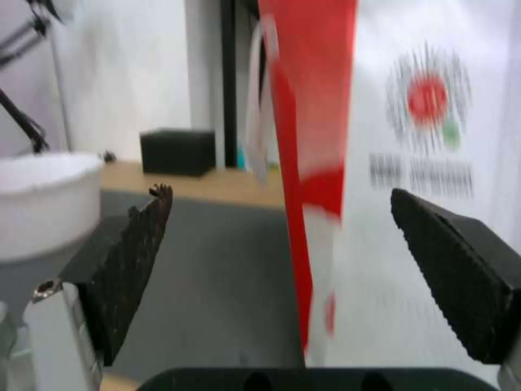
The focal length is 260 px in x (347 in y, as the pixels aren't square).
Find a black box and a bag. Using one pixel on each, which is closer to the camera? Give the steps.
Black box: pixel (171, 151), depth ~ 79.1 cm
Bag: pixel (396, 93), depth ~ 16.9 cm
Comparison: 16.9 < 79.1
Closer to the camera: bag
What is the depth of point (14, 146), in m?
1.042
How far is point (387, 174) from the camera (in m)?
0.177
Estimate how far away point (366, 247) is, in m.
0.189
